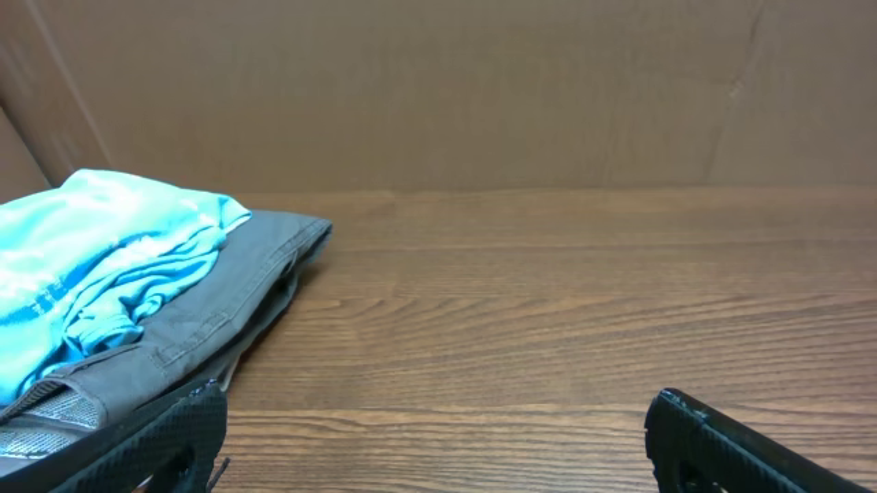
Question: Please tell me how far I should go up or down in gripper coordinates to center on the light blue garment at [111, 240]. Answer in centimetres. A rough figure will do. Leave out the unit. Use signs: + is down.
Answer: 6

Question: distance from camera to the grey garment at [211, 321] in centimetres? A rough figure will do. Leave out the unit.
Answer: 29

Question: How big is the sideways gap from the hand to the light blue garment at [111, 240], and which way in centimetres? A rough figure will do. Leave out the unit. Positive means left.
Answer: 23

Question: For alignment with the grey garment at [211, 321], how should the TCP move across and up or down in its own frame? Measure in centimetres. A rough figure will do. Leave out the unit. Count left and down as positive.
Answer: 15, 10

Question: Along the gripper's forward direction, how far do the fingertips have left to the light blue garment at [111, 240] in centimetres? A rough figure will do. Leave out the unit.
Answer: 21

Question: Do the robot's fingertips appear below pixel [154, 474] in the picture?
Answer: no

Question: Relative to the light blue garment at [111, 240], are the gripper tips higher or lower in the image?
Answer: lower

